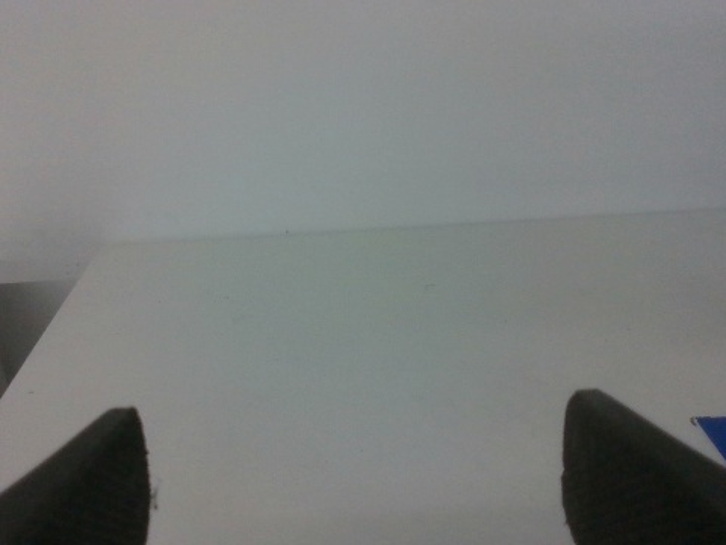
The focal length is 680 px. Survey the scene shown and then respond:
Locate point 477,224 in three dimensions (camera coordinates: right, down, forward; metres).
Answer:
(0.107, -0.045, 0.644)

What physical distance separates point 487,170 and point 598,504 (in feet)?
1.756

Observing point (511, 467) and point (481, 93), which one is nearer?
point (511, 467)

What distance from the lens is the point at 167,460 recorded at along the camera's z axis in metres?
0.365

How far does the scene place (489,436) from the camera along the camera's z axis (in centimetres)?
37.2

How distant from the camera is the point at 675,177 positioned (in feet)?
2.074

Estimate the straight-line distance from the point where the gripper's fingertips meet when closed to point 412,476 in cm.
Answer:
24.1

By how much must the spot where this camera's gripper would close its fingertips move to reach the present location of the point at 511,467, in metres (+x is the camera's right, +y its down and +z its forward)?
(0.075, 0.070, 0.232)

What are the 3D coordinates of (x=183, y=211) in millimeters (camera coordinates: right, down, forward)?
(-165, -56, 625)

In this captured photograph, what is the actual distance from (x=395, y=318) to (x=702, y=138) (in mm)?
340

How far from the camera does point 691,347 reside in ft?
1.444

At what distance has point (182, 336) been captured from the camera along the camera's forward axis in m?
0.483

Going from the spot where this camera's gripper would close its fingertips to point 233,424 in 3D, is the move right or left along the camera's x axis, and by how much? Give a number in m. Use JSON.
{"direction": "left", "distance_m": 0.075}

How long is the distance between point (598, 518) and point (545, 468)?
0.256m

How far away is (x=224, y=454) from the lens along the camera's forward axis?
0.367 meters

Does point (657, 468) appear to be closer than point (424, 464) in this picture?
Yes

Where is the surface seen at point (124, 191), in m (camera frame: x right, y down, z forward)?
(-0.215, -0.073, 0.615)

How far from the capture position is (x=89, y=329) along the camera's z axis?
0.499 meters

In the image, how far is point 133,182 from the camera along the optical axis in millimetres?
612

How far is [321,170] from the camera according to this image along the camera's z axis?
2.013 ft

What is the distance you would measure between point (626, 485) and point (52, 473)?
0.078 metres

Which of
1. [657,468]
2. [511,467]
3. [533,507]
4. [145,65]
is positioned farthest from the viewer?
[145,65]

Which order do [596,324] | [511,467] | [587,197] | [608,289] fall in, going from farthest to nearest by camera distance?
1. [587,197]
2. [608,289]
3. [596,324]
4. [511,467]

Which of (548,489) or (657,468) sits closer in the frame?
(657,468)

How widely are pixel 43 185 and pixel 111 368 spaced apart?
0.246 m

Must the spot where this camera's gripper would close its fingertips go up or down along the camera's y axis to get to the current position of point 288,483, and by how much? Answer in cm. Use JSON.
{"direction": "down", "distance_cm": 7.8}

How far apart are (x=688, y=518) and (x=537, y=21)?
54.8cm
